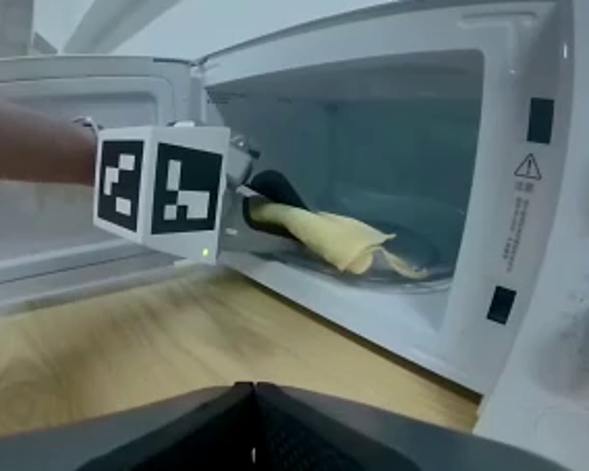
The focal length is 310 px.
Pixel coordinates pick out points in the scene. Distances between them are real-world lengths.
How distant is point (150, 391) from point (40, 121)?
20.3 centimetres

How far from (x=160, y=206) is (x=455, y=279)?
0.589 feet

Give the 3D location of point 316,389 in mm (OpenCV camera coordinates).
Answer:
(17, 109, 212)

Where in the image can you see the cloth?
(326,235)

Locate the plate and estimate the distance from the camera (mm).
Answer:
[436,276], 282 mm

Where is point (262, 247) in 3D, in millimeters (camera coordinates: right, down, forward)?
(-28, 11, 270)

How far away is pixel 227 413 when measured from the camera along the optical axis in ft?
0.291

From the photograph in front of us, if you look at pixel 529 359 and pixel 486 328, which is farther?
pixel 486 328

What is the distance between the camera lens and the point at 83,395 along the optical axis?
17.7 cm

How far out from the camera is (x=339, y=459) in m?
0.069

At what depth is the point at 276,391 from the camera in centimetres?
10.1

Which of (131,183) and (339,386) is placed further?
(339,386)

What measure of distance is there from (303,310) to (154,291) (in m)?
0.165

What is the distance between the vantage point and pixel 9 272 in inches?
9.45

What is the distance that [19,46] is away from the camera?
2106mm

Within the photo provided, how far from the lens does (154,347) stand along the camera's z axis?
239mm

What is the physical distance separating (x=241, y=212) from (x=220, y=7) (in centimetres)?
75.3

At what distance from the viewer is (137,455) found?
58 mm

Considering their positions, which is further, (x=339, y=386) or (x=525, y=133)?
(x=339, y=386)
